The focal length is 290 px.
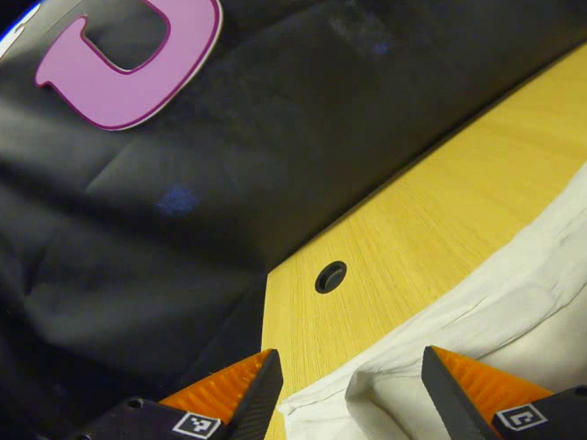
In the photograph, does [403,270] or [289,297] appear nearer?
[403,270]

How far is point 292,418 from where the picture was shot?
0.204 meters

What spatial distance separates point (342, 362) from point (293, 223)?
27.1 centimetres

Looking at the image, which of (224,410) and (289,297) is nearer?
(224,410)

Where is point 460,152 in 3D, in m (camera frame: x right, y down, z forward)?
(0.239, -0.116, 0.354)

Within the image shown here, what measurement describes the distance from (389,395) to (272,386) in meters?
0.103

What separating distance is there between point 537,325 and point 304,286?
0.305m

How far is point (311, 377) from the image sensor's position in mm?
244

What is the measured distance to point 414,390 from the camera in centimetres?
15.1

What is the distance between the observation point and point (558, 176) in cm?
19.3

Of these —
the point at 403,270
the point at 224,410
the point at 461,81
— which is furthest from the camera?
the point at 461,81

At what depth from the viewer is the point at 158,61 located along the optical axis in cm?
29.8

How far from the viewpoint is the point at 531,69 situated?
31.2 cm

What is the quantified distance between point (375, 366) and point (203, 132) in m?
0.369

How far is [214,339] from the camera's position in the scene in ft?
1.599

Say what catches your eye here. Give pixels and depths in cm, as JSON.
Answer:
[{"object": "wooden table", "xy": [459, 199], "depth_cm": 29.0}]

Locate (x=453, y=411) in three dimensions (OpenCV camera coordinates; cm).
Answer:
(5.7, 8.6, 7.4)

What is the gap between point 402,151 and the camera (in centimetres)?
41.2
